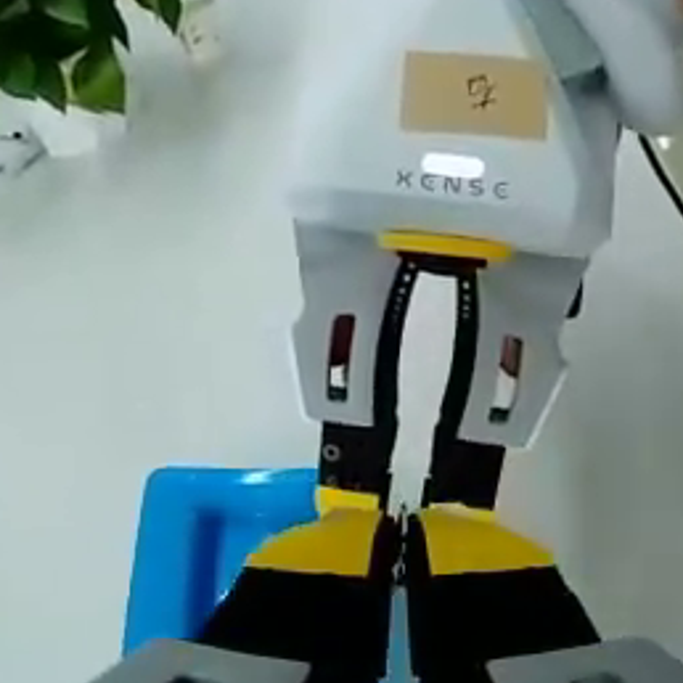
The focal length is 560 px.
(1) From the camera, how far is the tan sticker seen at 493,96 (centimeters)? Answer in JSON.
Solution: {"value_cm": 9.4}
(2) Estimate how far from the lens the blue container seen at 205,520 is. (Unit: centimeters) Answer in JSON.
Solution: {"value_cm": 28.5}
